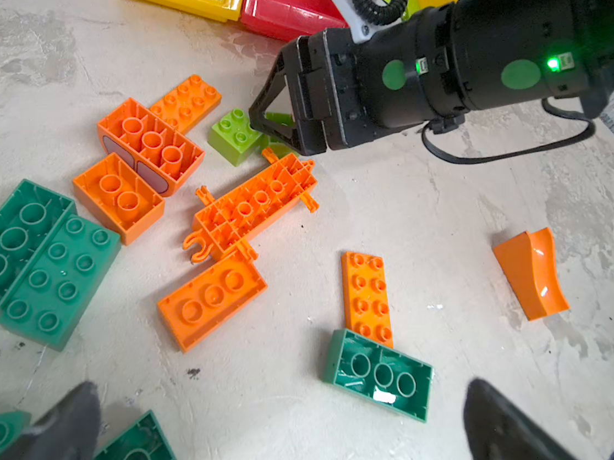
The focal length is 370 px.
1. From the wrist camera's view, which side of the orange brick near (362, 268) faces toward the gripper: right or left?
left
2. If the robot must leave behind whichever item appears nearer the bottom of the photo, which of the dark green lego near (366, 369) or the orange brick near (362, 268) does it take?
the orange brick
